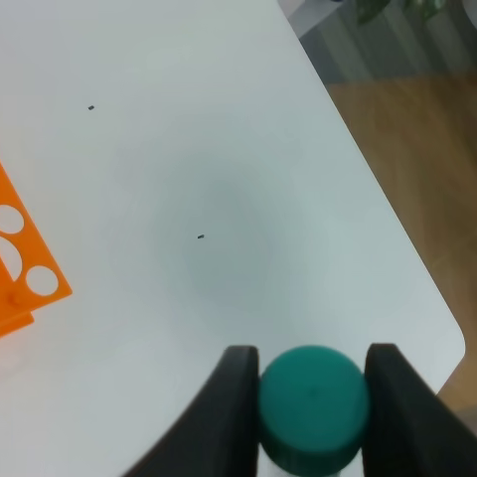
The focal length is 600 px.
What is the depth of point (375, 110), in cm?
245.2
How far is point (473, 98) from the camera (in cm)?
335.1
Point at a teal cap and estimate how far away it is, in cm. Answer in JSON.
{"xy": [314, 402], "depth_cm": 10.4}
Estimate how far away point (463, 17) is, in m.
3.884
